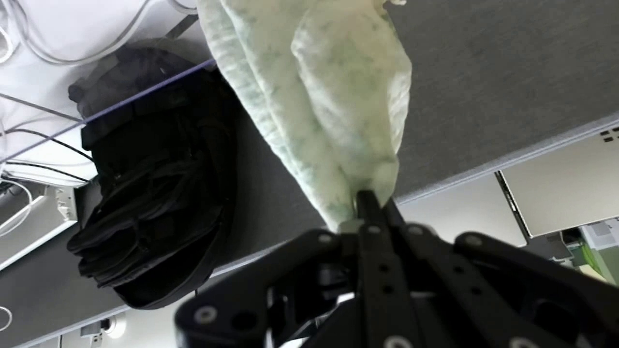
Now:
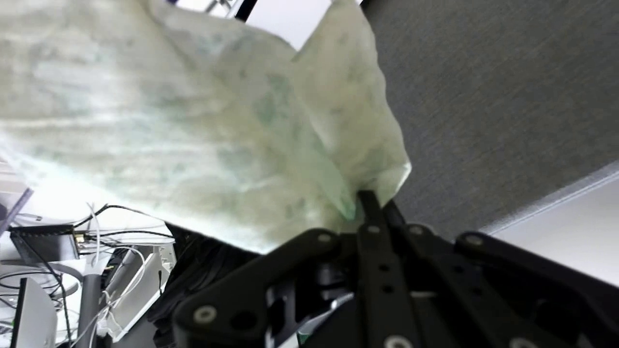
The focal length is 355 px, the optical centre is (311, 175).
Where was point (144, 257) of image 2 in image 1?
[32, 196]
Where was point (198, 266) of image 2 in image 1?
[149, 197]
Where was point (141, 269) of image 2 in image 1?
[26, 209]
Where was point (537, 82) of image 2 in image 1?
[454, 102]
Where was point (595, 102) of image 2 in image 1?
[485, 123]
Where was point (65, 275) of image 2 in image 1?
out of view
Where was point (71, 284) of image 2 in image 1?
out of view
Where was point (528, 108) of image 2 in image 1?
[445, 118]
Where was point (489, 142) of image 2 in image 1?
[415, 137]
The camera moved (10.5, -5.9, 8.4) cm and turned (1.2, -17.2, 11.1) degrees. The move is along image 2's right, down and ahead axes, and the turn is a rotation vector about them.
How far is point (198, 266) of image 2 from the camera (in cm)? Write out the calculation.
Match in image 1: (149, 197)
Lens distortion: small
With the camera's turn undone = (149, 197) rotated by (-1.2, 17.2, -11.1) degrees = (272, 221)
Parallax in x = 272 − 198 = 74 px
Pixels from centre = 272 − 311 = -39 px
Depth = (focal length × move right − pixels from centre × move ahead) / parallax = (355 × 10.5 − (-39) × 8.4) / 74 = (3727.5 − (-327.6)) / 74 = 4055.1 / 74 = 54.8 cm
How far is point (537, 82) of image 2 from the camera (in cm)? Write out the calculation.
Match in image 1: (454, 102)
Lens distortion: small
With the camera's turn undone = (454, 102) rotated by (-1.2, 17.2, -11.1) degrees = (577, 55)
Parallax in x = 577 − 537 = 40 px
Pixels from centre = 577 − 311 = 266 px
Depth = (focal length × move right − pixels from centre × move ahead) / parallax = (355 × 10.5 − 266 × 8.4) / 40 = (3727.5 − 2234.4) / 40 = 1493.1 / 40 = 37.3 cm
